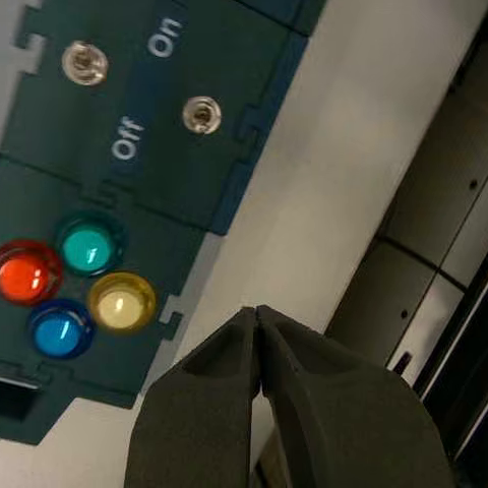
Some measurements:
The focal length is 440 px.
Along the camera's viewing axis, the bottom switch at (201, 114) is 20.1 cm out.
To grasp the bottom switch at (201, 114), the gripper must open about 1.8 cm.
